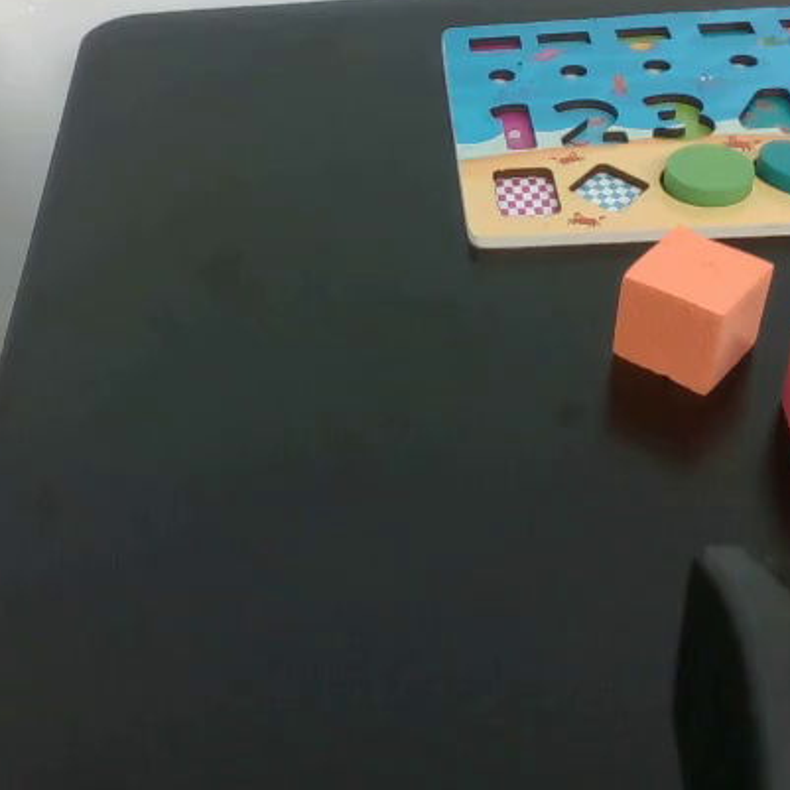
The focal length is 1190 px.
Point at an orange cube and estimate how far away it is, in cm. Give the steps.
Pixel: (694, 296)
Endpoints: (623, 283), (755, 336)
Span in pixels = √((755 - 623)² + (336 - 283)²) = 142 px
Actual span ≈ 4.6 cm
Depth = focal length · actual span / span in pixels = 1190 · 4.6 / 142 = 38.5 cm
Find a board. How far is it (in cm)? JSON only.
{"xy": [572, 111], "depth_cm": 53.0}
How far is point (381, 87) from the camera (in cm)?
56.5
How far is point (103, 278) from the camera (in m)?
0.458
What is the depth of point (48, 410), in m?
0.402
